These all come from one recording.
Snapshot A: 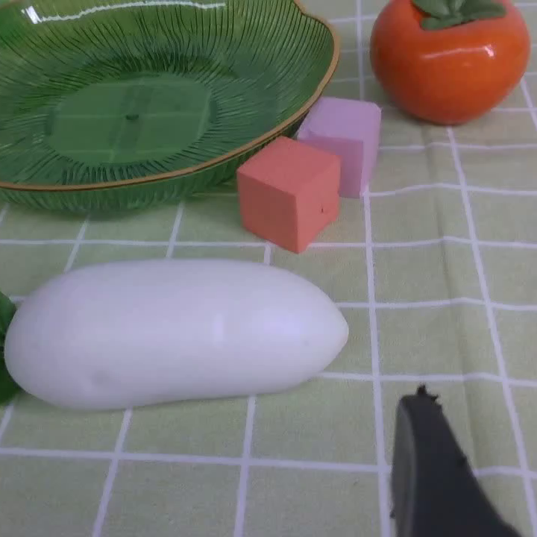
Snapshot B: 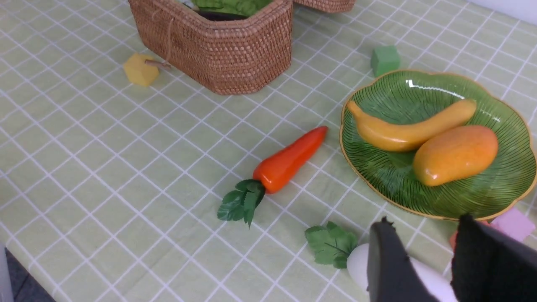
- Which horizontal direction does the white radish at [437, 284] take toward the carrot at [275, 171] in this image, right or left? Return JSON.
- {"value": "left"}
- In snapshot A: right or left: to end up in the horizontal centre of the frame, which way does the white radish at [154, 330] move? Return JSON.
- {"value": "right"}
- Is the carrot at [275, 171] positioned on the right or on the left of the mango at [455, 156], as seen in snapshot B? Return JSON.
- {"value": "left"}
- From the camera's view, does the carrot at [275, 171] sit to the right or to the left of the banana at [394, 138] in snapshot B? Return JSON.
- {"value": "left"}
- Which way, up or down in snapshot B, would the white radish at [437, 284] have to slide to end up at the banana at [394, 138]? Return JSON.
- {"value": "up"}
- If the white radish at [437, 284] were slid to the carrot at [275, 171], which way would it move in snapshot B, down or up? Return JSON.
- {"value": "up"}
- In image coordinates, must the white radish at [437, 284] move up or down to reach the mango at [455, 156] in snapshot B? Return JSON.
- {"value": "up"}
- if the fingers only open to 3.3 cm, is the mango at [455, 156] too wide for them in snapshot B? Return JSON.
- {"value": true}
